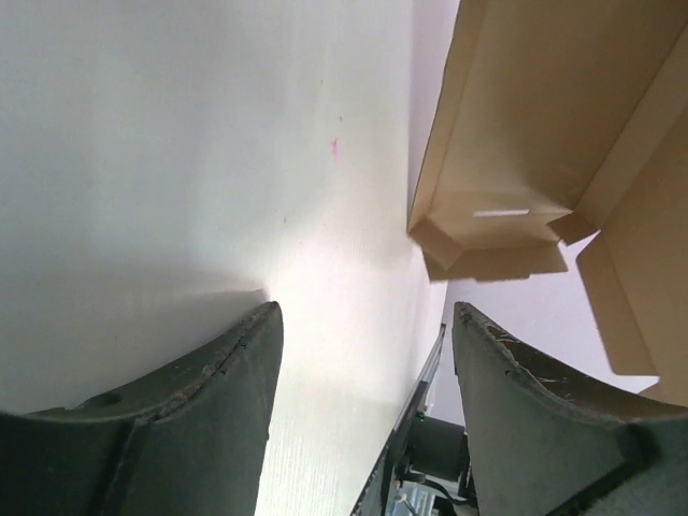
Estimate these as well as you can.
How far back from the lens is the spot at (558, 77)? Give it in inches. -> 11.0 inches, roughly.
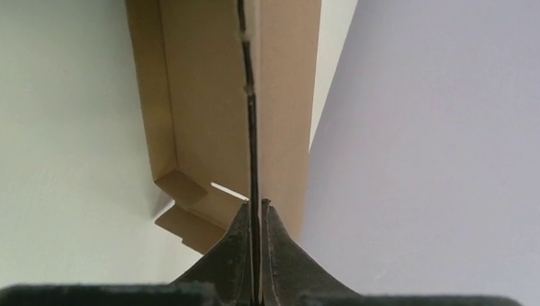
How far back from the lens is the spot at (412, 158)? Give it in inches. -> 25.1 inches, roughly.
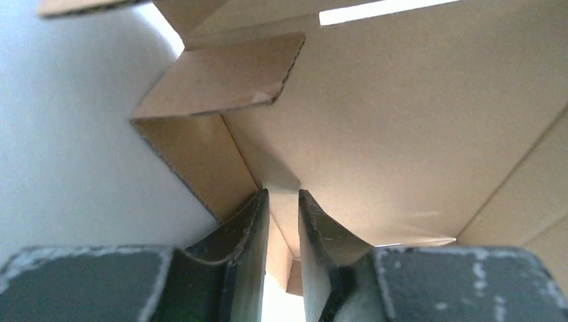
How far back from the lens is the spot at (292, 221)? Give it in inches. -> 7.1 inches, roughly.
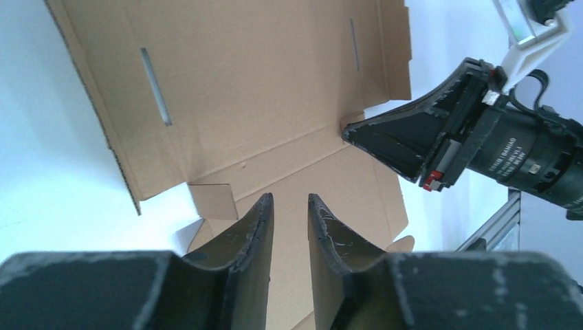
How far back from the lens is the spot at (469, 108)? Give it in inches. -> 8.7 inches, roughly.
